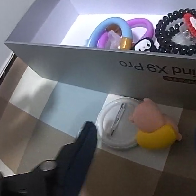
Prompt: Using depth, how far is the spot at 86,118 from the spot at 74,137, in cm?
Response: About 2.0 cm apart.

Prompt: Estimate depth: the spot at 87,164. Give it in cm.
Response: 10.0 cm, roughly.

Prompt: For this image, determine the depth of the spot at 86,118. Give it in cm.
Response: The spot at 86,118 sits about 16.8 cm away.

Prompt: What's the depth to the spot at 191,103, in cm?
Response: Roughly 12.0 cm from the viewpoint.

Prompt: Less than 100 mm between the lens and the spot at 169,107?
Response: Nope

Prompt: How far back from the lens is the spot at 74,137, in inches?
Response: Roughly 6.5 in from the viewpoint.

